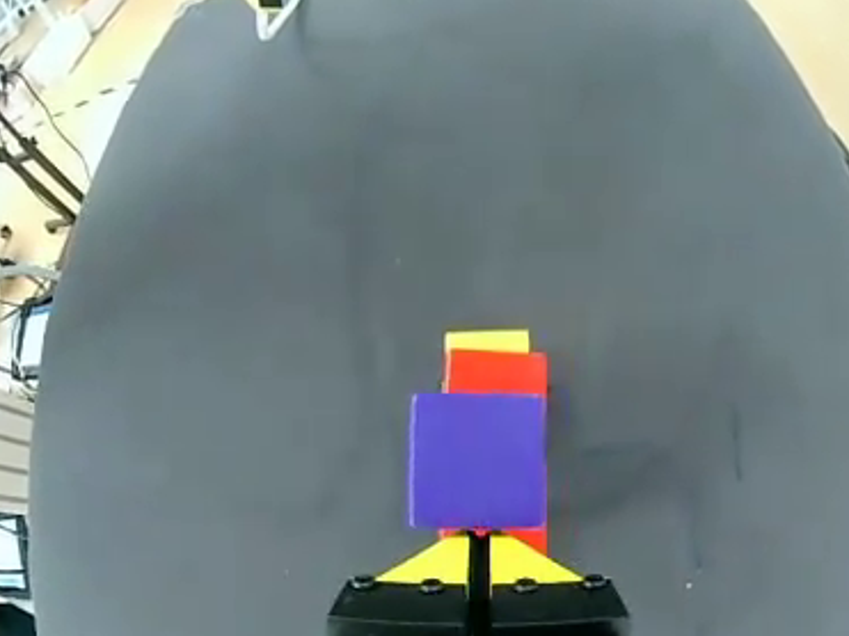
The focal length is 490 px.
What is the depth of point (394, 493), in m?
0.240
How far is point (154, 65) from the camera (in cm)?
35.2
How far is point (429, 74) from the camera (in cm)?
32.8
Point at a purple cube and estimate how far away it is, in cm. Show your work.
Pixel: (474, 472)
Opposite edges: (410, 460), (545, 460)
Apparent span = 545 - 410 = 135 px
Actual span: about 3.4 cm
Distance from the camera = focal length * actual span / apparent span = 490 * 3.4 / 135 = 12.3 cm
